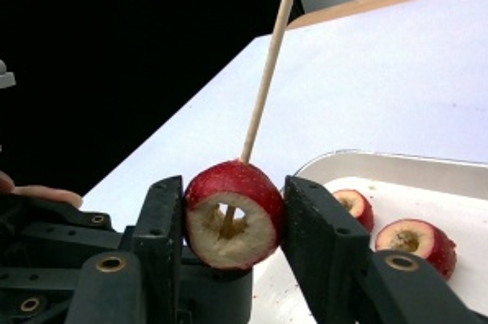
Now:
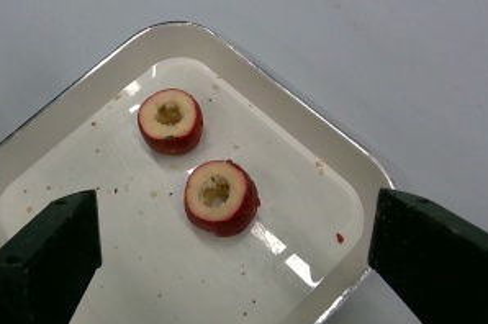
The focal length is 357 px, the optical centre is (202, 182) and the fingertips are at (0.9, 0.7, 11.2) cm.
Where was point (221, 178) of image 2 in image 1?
[406, 233]
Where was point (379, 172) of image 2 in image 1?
out of view
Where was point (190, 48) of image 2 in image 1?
[340, 170]
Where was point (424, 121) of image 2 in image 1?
out of view
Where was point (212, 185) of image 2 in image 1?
[400, 242]
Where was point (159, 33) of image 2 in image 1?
[314, 167]
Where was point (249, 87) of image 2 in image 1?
[402, 174]
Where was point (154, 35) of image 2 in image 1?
[312, 169]
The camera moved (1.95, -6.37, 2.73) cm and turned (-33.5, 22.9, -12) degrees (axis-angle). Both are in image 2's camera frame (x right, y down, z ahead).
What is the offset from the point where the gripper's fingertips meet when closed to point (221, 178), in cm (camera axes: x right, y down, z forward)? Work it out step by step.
In image 1: (406, 233)
Lens distortion: small
With the camera's turn undone = (406, 233) rotated by (33.5, -22.9, 12) degrees = (258, 45)
Shift in y = 45 − 178 = -133 px
Pixels from centre = 45 − 182 = -137 px
Depth = (focal length × move down − pixels from centre × move ahead) ÷ shift = (357 × (-6.37) − (-137) × 2.73) ÷ (-133) = (-2274.09 − (-374.01)) ÷ (-133) = -1900.08 ÷ (-133) = 14.3 cm
Right of the camera = (x − centre x) × depth ÷ focal length = (221 − 202) × 14.3 ÷ 357 = 0.8 cm
Down from the camera = (y − centre y) × depth ÷ focal length = (178 − 182) × 14.3 ÷ 357 = -0.2 cm
From the fingertips = (right, down, depth) − fingertips = (0.8, -0.2, 14.3) − (0.9, 0.7, 11.2) = (-0.1, -0.9, 3.1) cm
Would closing now pinch that exact spot? no
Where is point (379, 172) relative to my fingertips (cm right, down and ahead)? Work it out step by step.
In image 1: out of view, so can't triangulate
Depth ≈ 13.8 cm
Right of the camera = (x − centre x) × depth ÷ focal length = (379 − 202) × 13.8 ÷ 357 = 6.8 cm
Down from the camera = (y − centre y) × depth ÷ focal length = (172 − 182) × 13.8 ÷ 357 = -0.4 cm
From the fingertips = (right, down, depth) − fingertips = (6.8, -0.4, 13.8) − (0.9, 0.7, 11.2) = (5.9, -1.1, 2.6) cm
Would closing now pinch that exact spot? no
